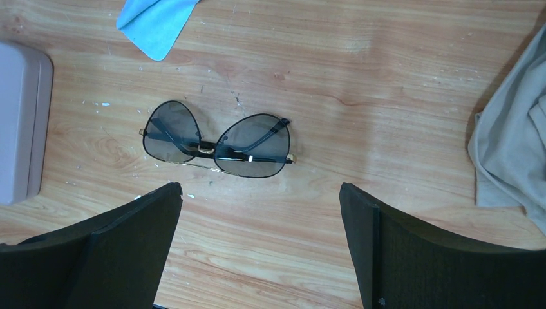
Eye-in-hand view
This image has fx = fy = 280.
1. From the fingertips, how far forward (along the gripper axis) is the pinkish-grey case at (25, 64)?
approximately 144 mm
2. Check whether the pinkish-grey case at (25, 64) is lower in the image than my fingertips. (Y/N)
N
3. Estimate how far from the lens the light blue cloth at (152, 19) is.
approximately 243 mm
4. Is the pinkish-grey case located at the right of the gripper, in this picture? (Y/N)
N
